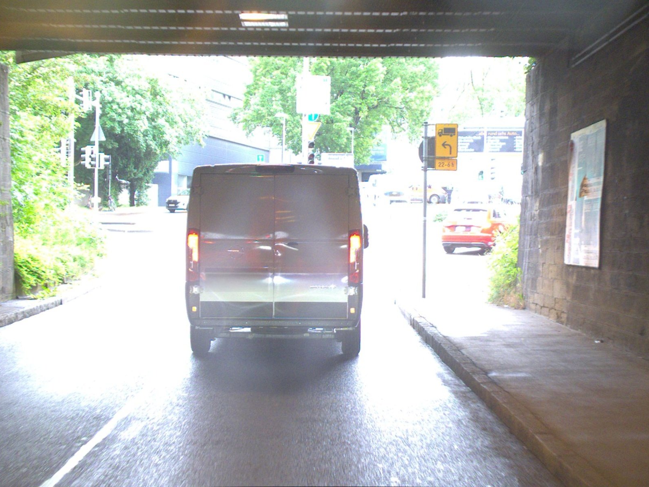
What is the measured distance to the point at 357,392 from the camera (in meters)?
12.8

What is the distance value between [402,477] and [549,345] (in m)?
7.85

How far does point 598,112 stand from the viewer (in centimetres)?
1826

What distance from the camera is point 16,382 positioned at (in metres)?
13.5

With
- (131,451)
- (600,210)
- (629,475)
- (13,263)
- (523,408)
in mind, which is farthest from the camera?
(13,263)

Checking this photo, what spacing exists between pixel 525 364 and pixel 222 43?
9.23 meters

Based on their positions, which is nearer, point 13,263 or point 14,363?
point 14,363

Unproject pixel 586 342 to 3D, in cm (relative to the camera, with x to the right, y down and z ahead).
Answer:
(311, 117, 1656)

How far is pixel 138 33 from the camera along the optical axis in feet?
70.3

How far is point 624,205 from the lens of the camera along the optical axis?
16.3m

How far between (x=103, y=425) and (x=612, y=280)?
816 cm

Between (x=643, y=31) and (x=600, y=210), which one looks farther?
(x=600, y=210)

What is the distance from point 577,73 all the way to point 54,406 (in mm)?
10825

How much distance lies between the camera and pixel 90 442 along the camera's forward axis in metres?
9.81

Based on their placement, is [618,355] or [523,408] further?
[618,355]

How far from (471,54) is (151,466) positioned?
1510 centimetres

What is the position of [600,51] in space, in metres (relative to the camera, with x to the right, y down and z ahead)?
(3.63, -2.51, 18.32)

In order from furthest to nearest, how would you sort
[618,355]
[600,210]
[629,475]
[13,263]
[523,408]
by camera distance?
[13,263], [600,210], [618,355], [523,408], [629,475]

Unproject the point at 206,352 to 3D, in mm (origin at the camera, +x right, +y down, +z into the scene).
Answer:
(-1295, 1190, 15239)

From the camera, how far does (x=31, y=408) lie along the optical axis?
37.5 feet

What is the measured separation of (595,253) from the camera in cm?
1776

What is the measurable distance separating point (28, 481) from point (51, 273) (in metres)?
16.8

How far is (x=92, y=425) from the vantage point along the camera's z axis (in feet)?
34.5
